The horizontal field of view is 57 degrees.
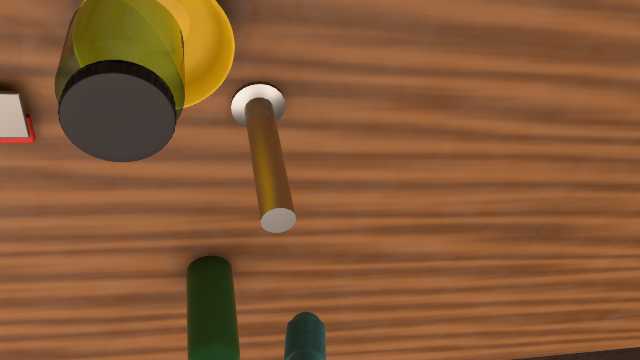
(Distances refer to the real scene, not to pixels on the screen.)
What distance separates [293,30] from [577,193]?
50.9 cm

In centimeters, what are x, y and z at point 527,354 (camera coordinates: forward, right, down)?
(117.3, 41.3, 34.8)

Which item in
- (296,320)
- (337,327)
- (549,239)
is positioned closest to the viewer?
(296,320)

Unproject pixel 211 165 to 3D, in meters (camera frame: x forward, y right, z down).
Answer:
(0.700, -0.129, -0.017)

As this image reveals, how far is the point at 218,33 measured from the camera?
562mm

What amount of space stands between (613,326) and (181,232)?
881mm

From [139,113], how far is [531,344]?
0.973m

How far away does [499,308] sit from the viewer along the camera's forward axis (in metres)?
1.036

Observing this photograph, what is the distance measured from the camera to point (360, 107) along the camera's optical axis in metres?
0.682

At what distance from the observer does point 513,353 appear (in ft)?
3.803

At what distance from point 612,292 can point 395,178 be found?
1.850ft

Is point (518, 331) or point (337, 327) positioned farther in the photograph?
point (518, 331)

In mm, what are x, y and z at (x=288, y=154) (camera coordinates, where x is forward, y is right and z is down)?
(710, -38, -31)

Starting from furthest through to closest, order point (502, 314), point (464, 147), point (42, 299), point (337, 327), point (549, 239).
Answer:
point (502, 314) > point (337, 327) > point (549, 239) > point (42, 299) > point (464, 147)

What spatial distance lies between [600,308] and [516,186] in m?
0.438

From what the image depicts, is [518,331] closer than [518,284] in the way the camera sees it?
No

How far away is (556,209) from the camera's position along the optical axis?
2.873ft

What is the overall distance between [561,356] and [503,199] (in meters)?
2.639

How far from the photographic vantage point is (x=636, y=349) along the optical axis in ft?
10.525

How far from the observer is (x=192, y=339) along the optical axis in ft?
2.354

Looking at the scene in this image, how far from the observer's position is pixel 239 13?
57.7cm

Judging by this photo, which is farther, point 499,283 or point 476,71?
point 499,283

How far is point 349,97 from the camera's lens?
2.197ft
